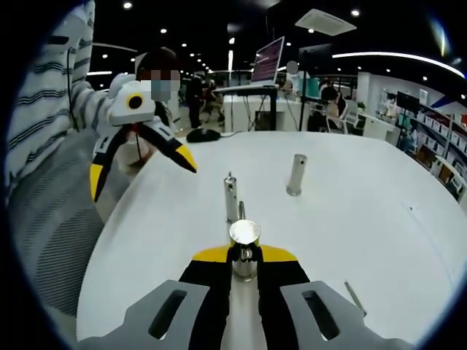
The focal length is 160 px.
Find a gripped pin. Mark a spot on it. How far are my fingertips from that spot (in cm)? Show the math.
Where the fingertips would meet: at (245, 249), depth ≈ 12.5 cm
Gripped pin: at (244, 240), depth ≈ 9.1 cm
Forward = object depth − fingertip depth = 9.1 − 12.5 = -3.4 cm
Right of the fingertips ≈ -0.2 cm
Down from the fingertips ≈ -2.3 cm
Total distance = √(forward² + right² + down²) = √((-3.4)² + (-0.2)² + (-2.3)²) = 4.1 cm
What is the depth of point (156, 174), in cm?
30.2
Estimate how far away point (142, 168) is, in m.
0.326
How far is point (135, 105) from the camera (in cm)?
17.1
